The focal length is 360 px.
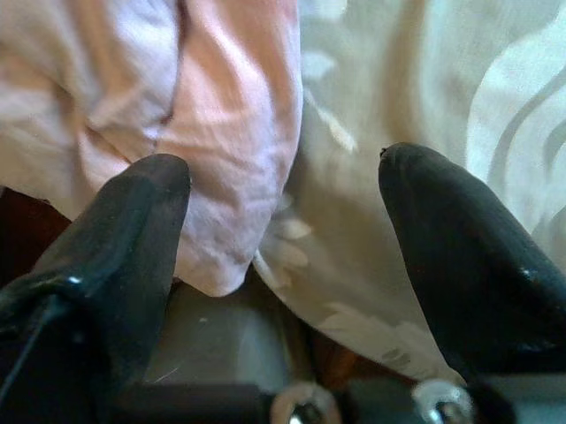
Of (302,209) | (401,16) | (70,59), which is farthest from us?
(302,209)

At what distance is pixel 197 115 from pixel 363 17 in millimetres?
60

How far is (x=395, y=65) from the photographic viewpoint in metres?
0.11

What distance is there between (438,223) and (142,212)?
0.192ft

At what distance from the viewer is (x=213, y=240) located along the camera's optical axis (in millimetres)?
118

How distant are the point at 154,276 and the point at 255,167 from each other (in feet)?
0.15

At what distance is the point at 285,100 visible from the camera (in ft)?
0.33

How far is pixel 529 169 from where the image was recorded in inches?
4.30

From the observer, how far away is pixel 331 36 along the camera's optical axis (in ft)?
0.37

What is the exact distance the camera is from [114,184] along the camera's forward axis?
7.3 centimetres

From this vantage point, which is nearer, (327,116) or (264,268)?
(327,116)

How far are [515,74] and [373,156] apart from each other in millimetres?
48

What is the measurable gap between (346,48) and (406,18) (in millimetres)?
20

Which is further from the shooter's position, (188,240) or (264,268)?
(264,268)

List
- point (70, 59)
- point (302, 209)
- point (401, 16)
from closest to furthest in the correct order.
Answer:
point (70, 59), point (401, 16), point (302, 209)

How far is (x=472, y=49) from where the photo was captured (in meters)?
0.11

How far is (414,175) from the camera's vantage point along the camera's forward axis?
8.3 centimetres

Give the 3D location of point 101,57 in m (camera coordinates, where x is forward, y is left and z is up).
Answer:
(0.089, 0.045, 0.038)

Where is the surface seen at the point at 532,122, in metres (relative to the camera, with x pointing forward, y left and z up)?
(0.107, -0.077, 0.027)

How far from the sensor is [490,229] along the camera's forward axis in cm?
6.1

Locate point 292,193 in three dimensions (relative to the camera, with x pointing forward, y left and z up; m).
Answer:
(0.137, -0.005, 0.006)
